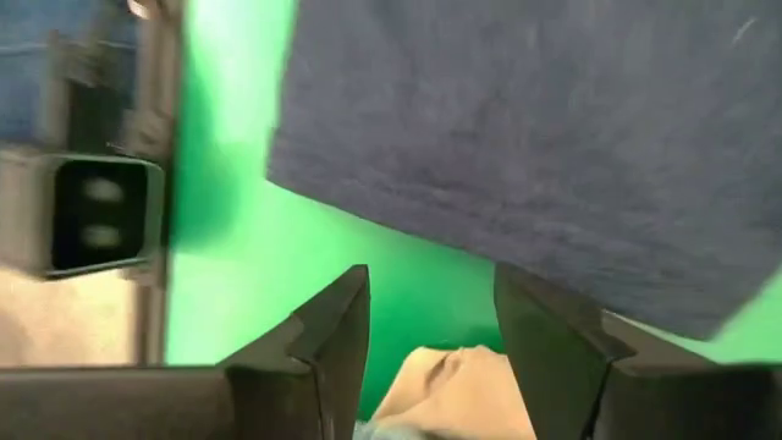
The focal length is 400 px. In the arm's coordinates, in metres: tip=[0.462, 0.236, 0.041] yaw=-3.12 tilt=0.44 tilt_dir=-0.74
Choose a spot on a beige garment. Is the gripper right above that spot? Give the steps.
Beige garment: pixel (446, 372)
Going straight down, the gripper lands at: (454, 265)
Error right in the picture ≈ -0.001 m
Error up in the picture ≈ -0.036 m
Picture right, in the arm's axes = (cos(yaw), sin(yaw)) = (cos(-3.12), sin(-3.12)) = (-1.000, -0.022)
Picture up, in the arm's axes = (-sin(yaw), cos(yaw)) = (0.022, -1.000)
Move = error right * picture right + error up * picture up = -0.001 * (-1.000, -0.022) + (-0.036) * (0.022, -1.000) = (0.000, 0.036) m
Goal = tip + move = (0.462, 0.236) + (0.000, 0.036) = (0.462, 0.272) m
Length of the move = sqrt(0.000^2 + 0.036^2) = 0.036 m
Lined up (within 0.02 m)? 0.036 >= 0.02, so no
